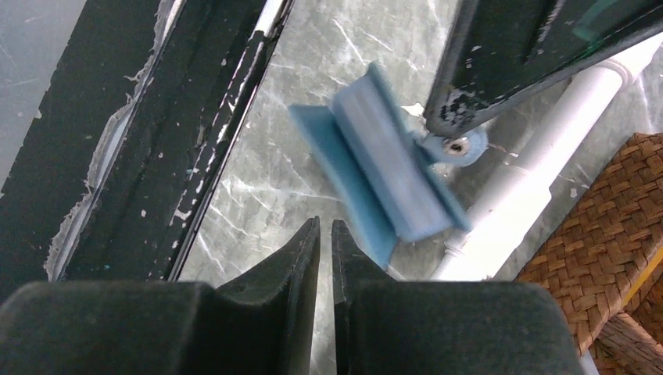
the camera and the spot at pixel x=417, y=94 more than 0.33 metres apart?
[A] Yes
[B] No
B
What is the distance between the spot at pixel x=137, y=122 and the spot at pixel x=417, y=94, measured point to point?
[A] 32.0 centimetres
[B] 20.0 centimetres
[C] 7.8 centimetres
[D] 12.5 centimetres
B
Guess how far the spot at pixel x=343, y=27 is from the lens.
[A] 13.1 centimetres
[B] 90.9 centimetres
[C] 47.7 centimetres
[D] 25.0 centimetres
D
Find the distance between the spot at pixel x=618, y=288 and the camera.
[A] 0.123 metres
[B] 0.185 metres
B
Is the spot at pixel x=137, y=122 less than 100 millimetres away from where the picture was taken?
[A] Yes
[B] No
B
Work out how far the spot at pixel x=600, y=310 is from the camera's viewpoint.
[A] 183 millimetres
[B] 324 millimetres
A
